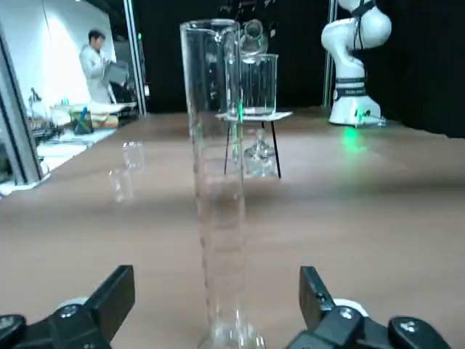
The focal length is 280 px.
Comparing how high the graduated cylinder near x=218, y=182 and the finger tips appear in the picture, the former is higher.
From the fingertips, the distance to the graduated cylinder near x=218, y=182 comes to 4.9cm.
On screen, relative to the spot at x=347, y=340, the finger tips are higher.
